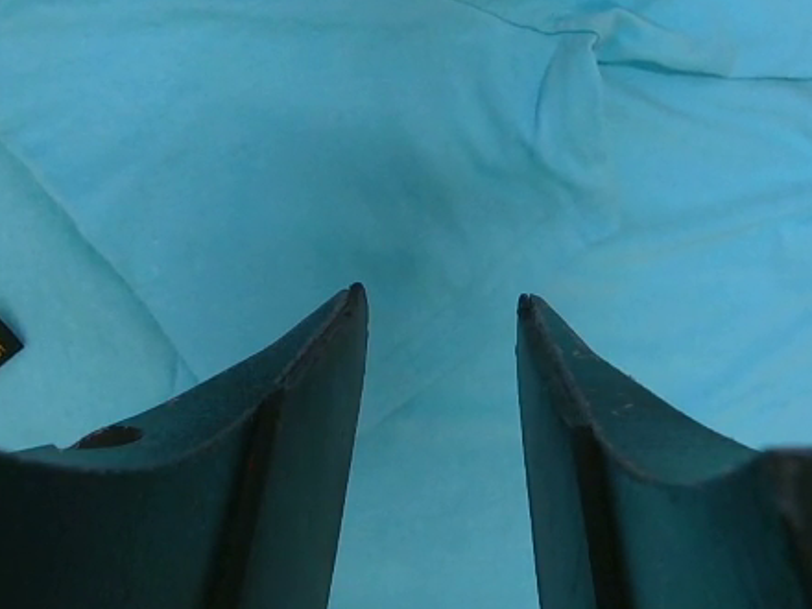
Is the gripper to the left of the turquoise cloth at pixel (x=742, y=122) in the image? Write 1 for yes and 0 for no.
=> 1
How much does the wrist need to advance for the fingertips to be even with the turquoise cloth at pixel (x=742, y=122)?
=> 0.148 m
